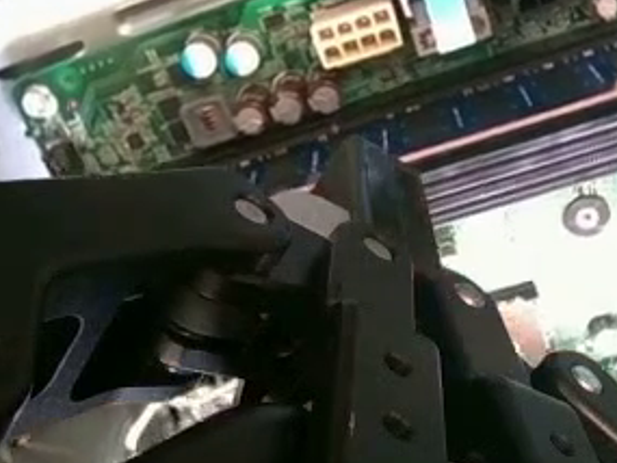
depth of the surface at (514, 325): 23.0 cm
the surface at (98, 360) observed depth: 10.4 cm
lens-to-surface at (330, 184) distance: 14.8 cm
